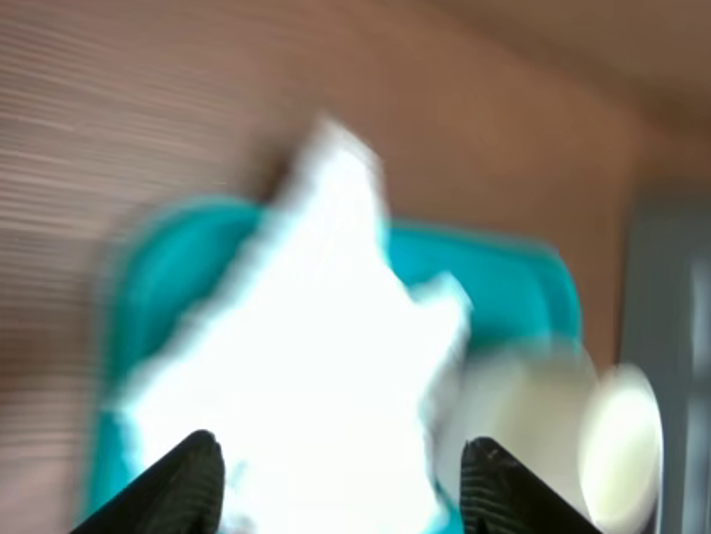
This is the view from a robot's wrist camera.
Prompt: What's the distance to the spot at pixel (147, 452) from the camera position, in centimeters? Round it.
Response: About 22 centimeters

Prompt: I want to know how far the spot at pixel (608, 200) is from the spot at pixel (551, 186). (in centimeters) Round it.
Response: About 7 centimeters

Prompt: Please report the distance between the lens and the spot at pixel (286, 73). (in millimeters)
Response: About 268 millimeters

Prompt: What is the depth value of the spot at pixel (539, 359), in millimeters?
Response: About 323 millimeters

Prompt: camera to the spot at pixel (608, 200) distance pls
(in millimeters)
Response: About 433 millimeters

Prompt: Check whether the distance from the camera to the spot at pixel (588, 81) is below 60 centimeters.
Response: Yes

